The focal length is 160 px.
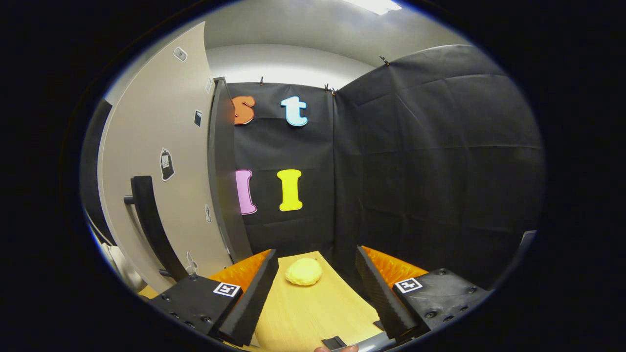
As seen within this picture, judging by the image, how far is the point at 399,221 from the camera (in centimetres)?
56.9

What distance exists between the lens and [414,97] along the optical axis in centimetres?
44.5

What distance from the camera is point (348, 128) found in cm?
85.3

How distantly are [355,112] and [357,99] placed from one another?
3.48 inches

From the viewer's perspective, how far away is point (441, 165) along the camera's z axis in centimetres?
40.2

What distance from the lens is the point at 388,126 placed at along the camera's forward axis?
602 millimetres

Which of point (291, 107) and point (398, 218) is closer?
point (398, 218)

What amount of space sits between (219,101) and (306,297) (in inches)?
31.19

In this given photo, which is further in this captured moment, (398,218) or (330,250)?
(330,250)

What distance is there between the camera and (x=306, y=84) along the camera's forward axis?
0.941 m

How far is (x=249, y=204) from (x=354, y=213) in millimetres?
591

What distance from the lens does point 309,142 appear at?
93.6 centimetres

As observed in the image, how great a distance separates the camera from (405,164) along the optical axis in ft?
1.785

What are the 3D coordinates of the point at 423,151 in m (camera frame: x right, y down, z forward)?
(0.398, -0.116, 0.466)

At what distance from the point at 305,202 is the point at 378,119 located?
669 mm

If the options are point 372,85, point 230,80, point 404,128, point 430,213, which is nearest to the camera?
point 430,213

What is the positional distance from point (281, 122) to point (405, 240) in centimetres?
94.5

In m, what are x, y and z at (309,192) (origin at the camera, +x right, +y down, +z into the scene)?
(-0.025, 0.086, 0.955)

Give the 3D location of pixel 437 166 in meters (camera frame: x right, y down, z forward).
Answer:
(0.424, -0.053, 0.418)

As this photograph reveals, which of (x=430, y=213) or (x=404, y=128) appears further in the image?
(x=404, y=128)

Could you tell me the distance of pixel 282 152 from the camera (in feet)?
2.893

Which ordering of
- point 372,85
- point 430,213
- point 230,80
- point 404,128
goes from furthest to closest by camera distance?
point 230,80 → point 372,85 → point 404,128 → point 430,213

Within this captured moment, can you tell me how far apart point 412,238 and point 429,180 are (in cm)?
26.9
